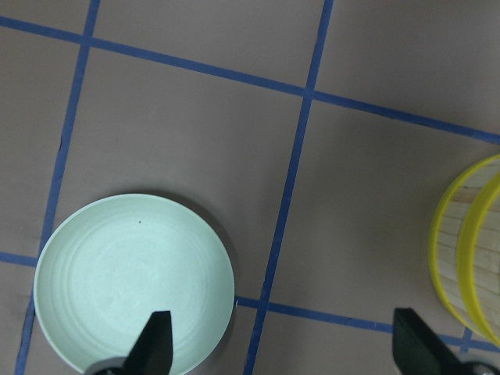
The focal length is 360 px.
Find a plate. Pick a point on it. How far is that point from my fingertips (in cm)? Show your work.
Where the fingertips would meet: pixel (279, 318), depth ≈ 16.0 cm
Plate: pixel (133, 255), depth ≈ 39.1 cm
Forward = object depth - fingertip depth = 39.1 - 16.0 = 23.1 cm
Right of the fingertips ≈ -14.2 cm
Down from the fingertips ≈ 1.6 cm
Straight-line distance = √(forward² + right² + down²) = √(23.1² + (-14.2)² + 1.6²) = 27.2 cm
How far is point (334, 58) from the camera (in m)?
0.402
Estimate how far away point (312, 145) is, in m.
0.403
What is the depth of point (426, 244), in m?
0.415
